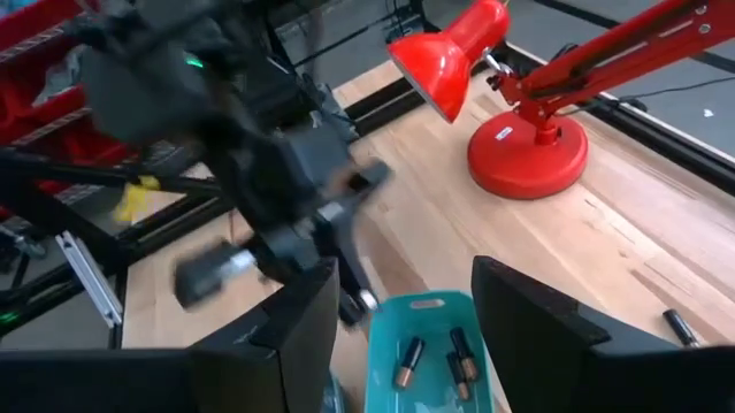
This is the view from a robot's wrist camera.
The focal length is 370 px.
Pick the nearer of the surface at column 450, row 40 and the surface at column 146, row 221.
Weighing the surface at column 450, row 40 against the surface at column 146, row 221 for camera distance, the nearer is the surface at column 450, row 40.

Pick the nearer of the surface at column 711, row 182 and the surface at column 70, row 287.
Weighing the surface at column 711, row 182 against the surface at column 70, row 287 for camera distance, the nearer is the surface at column 711, row 182.

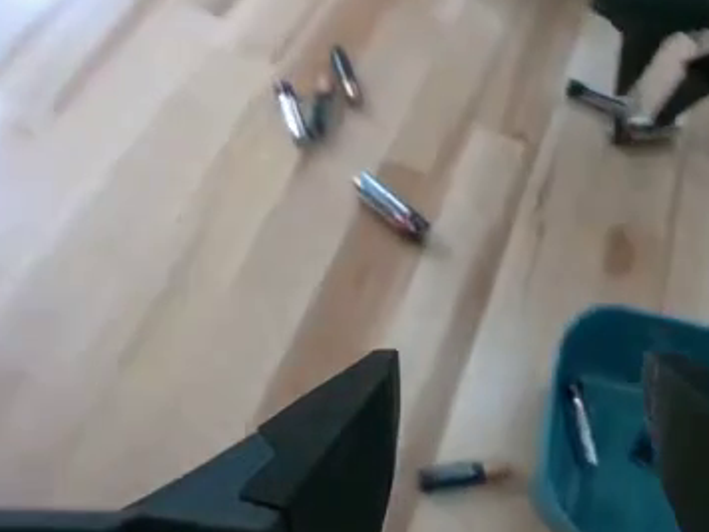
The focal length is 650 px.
Pick the nearer of the surface at column 435, row 54 and the surface at column 28, row 429.
Weighing the surface at column 435, row 54 against the surface at column 28, row 429 for camera distance, the nearer is the surface at column 28, row 429.

